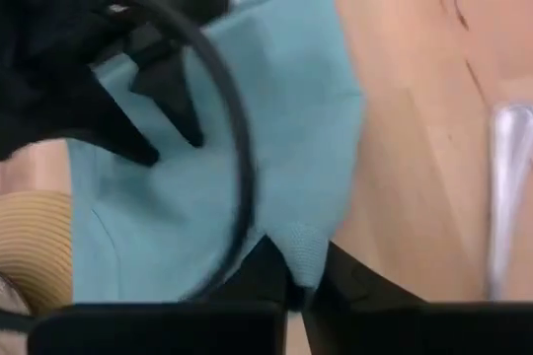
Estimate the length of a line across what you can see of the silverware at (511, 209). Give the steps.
True span ≈ 8.8 cm
Edges: (509, 268), (516, 102)
Apparent span = √((516 - 509)² + (268 - 102)²) = 166 px
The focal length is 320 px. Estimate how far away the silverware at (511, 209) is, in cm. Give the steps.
Depth = focal length × true span / apparent span = 320 × 8.8 / 166 = 17.0 cm
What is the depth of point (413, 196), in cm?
17.9
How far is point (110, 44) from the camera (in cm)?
17.3
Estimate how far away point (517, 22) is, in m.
0.179
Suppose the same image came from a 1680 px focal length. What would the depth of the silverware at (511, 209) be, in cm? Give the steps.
Depth = focal length × true span / apparent span = 1680 × 8.8 / 166 = 89.1 cm
